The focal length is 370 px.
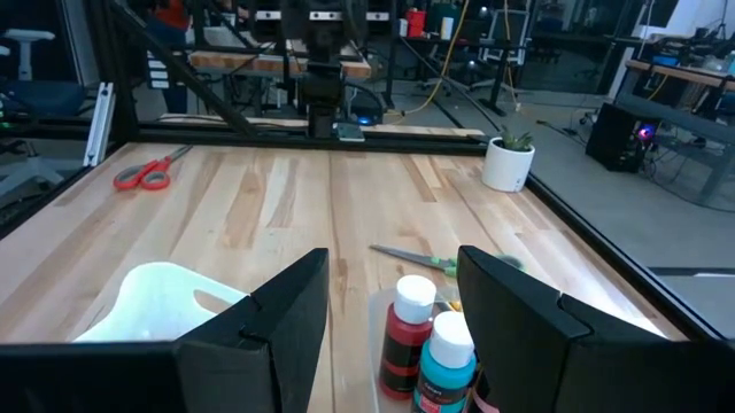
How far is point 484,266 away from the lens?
3.58 inches

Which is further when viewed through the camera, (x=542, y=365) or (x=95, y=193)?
(x=95, y=193)

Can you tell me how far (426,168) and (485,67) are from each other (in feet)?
15.406

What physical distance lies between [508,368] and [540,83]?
5.492m

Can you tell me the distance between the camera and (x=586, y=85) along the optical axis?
15.562 ft

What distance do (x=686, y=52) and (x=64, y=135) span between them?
4.174m

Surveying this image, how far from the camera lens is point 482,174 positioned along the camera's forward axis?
0.670 m

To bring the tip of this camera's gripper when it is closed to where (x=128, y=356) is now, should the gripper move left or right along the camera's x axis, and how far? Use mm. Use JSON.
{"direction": "left", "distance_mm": 32}

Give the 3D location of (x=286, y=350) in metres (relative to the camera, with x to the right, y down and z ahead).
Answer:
(-0.014, 0.026, 0.066)

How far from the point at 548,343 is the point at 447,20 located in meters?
4.231

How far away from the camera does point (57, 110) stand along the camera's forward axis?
180.6 cm

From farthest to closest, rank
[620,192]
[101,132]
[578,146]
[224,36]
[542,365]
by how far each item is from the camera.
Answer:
[578,146] → [620,192] → [224,36] → [101,132] → [542,365]

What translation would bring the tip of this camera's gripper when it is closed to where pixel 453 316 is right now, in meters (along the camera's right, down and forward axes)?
(0.042, 0.050, 0.120)

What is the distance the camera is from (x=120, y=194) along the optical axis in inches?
20.52

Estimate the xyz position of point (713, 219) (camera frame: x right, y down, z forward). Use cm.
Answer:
(239.9, 10.7, 255.6)

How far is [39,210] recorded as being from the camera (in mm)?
470

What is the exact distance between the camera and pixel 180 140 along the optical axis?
2.297 feet

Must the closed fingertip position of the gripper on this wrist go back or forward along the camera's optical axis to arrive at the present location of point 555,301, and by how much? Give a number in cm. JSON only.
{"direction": "back", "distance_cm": 3.8}

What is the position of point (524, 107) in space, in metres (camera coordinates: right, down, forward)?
(2.071, -1.276, 4.891)

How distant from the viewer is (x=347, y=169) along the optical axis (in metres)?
0.662

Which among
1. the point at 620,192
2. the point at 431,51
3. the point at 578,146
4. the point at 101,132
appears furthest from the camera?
the point at 431,51

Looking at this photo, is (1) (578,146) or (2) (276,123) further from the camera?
(1) (578,146)

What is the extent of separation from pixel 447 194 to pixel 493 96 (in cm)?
457.0

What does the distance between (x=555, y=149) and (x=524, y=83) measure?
5.537ft

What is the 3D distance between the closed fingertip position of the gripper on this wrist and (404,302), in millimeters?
142

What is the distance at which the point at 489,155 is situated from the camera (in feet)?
2.103
